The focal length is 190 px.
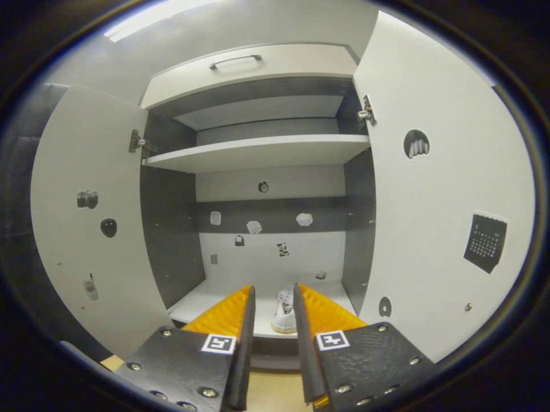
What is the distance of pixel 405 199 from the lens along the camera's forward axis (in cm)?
18.6

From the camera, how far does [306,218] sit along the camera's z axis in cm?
57.8

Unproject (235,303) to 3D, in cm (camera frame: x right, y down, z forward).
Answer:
(-2.7, 7.7, 10.8)

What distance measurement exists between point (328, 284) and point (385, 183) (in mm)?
475

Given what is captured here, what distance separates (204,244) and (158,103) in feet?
1.780

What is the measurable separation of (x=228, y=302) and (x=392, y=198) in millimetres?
245

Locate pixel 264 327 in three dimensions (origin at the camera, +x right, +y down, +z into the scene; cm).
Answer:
(-2.2, 33.8, 35.6)

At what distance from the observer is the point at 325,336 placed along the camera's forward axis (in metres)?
0.062

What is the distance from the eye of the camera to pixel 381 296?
22.2 centimetres

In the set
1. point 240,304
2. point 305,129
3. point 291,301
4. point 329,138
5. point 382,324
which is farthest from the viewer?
point 305,129

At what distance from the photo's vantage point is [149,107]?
12.71 inches

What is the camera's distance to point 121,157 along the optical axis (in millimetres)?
272

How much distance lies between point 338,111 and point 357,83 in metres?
0.235

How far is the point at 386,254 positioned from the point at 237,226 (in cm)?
47.4

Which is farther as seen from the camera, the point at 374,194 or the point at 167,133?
the point at 167,133

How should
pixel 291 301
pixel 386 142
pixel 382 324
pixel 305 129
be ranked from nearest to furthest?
pixel 382 324 < pixel 386 142 < pixel 291 301 < pixel 305 129

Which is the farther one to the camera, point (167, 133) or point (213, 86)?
point (167, 133)

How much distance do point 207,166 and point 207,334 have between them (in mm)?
515

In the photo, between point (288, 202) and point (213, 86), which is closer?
point (213, 86)

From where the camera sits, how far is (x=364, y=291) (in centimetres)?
33.8

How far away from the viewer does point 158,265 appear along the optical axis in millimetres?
386

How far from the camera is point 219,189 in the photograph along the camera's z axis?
23.93 inches

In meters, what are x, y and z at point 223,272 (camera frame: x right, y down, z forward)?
(-0.190, 0.275, 0.613)
